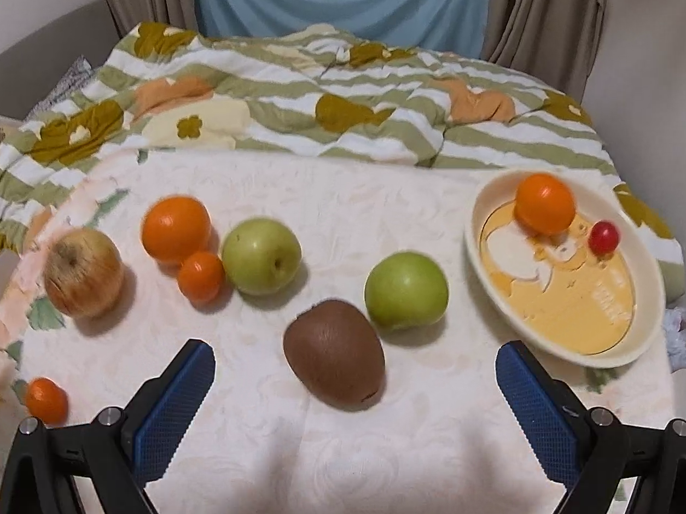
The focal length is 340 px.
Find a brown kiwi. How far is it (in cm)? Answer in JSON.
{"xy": [332, 348], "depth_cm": 17.4}
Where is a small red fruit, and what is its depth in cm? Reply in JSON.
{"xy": [605, 234], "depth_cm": 24.3}
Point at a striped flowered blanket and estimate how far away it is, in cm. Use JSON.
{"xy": [317, 91], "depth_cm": 72.6}
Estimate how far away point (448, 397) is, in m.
0.191
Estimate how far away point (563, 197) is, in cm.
24.2
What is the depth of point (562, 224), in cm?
24.4
